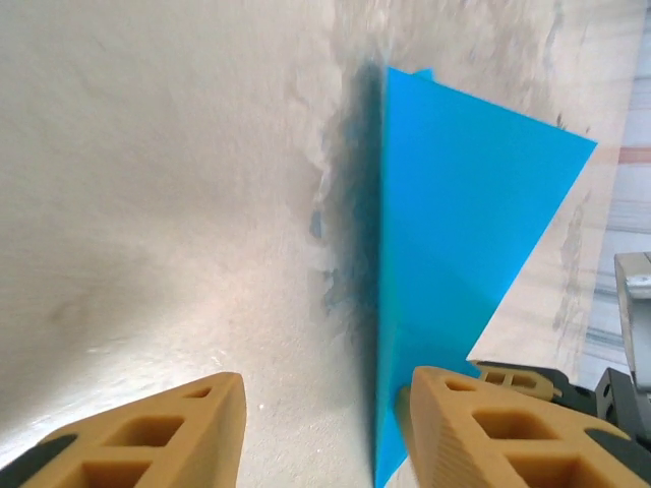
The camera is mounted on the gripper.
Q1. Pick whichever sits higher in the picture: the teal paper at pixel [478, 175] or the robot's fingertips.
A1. The teal paper at pixel [478, 175]

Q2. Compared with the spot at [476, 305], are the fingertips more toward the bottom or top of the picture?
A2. Bottom

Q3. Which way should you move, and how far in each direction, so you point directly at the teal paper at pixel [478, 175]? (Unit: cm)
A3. 5.5 cm right; 3.1 cm up

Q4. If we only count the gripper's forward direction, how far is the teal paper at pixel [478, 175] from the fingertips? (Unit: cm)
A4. About 7.0 cm

